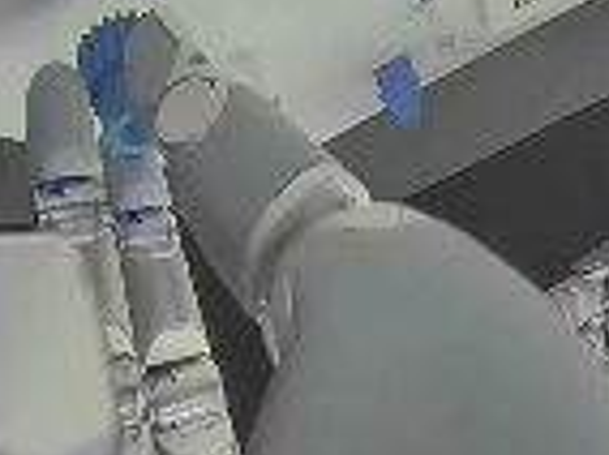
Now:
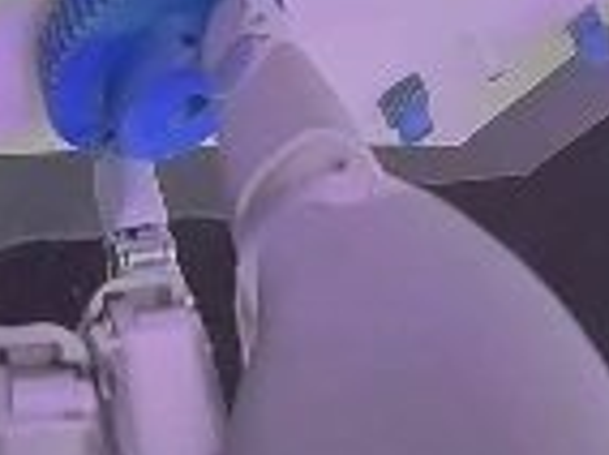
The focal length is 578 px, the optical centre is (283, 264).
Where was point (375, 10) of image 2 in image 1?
out of view
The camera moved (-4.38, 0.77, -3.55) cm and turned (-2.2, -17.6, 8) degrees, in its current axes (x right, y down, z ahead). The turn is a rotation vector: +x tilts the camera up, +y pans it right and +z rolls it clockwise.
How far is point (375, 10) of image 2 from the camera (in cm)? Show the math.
In image 1: out of view, so can't triangulate
Estimated depth ≈ 18.2 cm
